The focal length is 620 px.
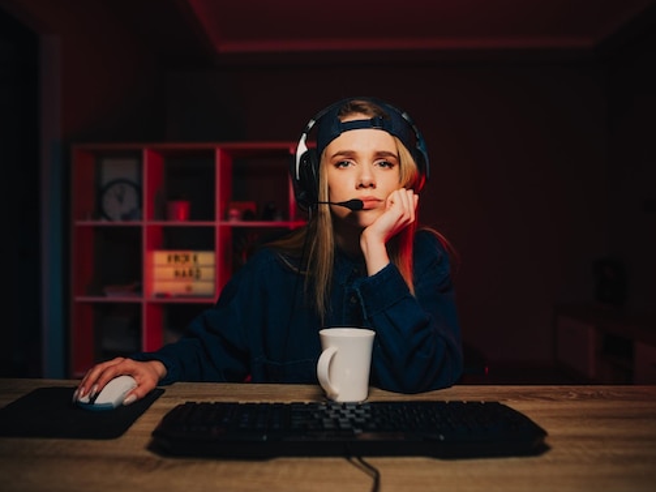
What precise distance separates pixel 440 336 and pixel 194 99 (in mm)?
4611

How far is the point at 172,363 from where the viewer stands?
1179mm

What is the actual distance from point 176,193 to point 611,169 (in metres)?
3.68

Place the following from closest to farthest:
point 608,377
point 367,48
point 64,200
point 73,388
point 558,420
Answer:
point 558,420, point 73,388, point 64,200, point 608,377, point 367,48

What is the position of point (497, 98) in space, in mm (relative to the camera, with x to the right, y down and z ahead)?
(1446, -1261, 5329)

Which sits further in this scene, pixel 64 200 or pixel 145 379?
pixel 64 200

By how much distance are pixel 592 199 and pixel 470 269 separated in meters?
1.19

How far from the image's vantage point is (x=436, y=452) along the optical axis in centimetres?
75

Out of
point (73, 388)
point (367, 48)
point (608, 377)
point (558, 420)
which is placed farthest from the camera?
point (367, 48)

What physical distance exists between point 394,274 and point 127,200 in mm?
2458

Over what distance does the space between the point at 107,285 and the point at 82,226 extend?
1.25 feet

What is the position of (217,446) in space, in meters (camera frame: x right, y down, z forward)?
(-0.13, 0.24, 0.73)

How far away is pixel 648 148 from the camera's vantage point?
4.59m

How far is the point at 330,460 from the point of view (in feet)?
2.38

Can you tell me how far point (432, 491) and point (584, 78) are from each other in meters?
5.40

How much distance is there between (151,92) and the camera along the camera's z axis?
493cm

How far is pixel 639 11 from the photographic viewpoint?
4.23m

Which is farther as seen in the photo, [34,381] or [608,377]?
[608,377]

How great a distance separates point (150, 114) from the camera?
16.0 feet

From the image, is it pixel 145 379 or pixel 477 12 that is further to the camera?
pixel 477 12

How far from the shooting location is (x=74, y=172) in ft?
10.2

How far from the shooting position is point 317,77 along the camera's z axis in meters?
5.35

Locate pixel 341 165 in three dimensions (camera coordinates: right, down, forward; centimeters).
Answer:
(3, -17, 128)
